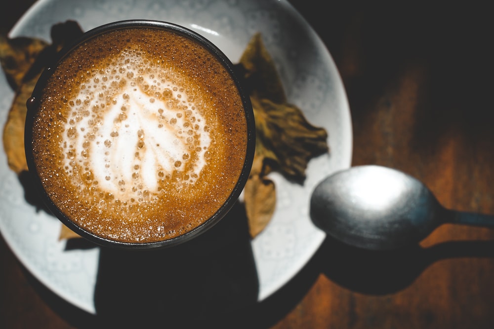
Question: What does the brown coffee foam at [172, 195] measure across in inches?
Answer: It measures about 3.0 inches.

Question: Determine the physical width of the black ceramic mug. (in inches)
Answer: Around 3.3 inches across.

Question: Tell me how wide the mug rim is. (in inches)
Answer: Close to 3.2 inches.

Question: Could a parallel gripper set to 1 inch close around the white milk foam at [134, 130]? True or false?
Answer: False

